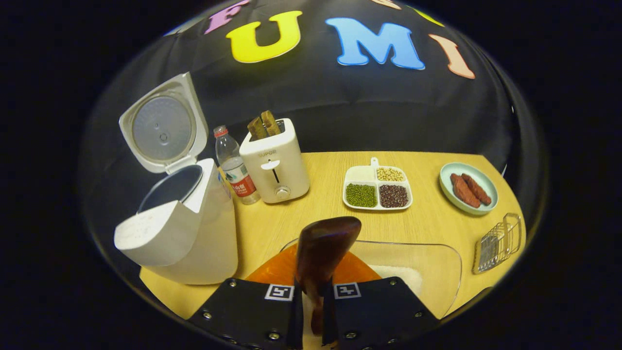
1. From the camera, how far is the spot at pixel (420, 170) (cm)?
37.3cm or so.
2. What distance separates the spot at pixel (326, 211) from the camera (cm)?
About 31.9cm.
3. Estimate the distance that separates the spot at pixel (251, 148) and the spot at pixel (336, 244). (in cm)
roughly 26.5cm
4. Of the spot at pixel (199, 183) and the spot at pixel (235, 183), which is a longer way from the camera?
the spot at pixel (235, 183)
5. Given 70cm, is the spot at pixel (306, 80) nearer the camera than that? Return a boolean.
true
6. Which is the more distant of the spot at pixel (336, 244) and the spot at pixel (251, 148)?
The spot at pixel (251, 148) lies farther out.
